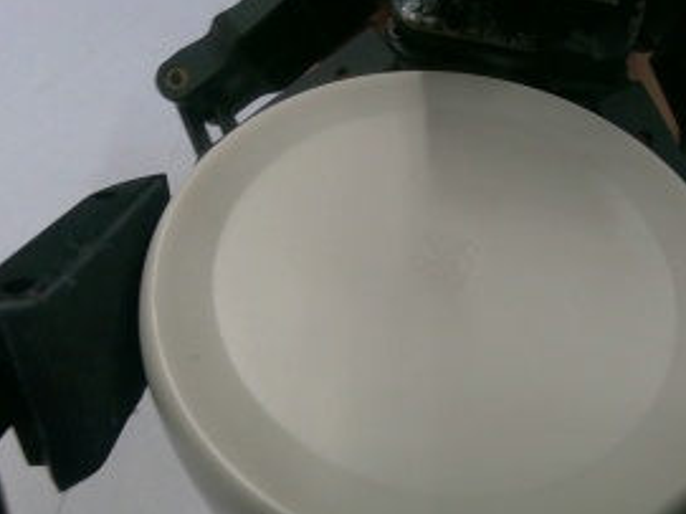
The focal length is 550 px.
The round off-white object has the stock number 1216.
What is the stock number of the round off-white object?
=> Its stock number is 1216.
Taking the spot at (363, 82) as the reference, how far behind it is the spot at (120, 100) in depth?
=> 239mm
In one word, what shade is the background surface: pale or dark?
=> Pale
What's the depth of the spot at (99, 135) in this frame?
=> 313mm
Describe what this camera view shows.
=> A round, off-white dish or similar object fills most of the view, with a faint mark near its middle and a soft shadow across its upper part. Dark mechanical gripper parts are visible to the left and along the top. Behind them is a plain, pale background.
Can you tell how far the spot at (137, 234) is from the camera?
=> 82mm
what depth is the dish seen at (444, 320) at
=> 71mm
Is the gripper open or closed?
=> The gripper looks open, with its dark parts spread apart around the round object.
